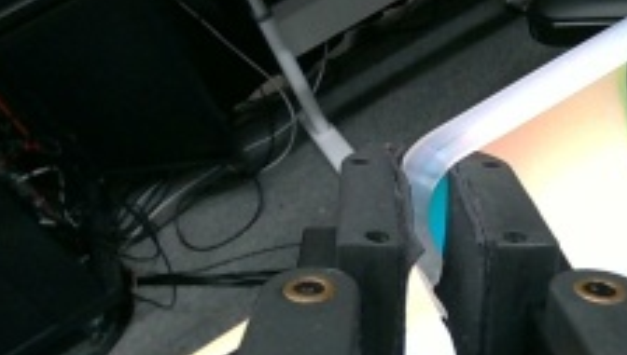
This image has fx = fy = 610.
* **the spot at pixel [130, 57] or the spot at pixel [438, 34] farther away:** spot at pixel [438, 34]
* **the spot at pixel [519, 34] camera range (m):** 1.69
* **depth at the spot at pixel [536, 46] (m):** 1.62
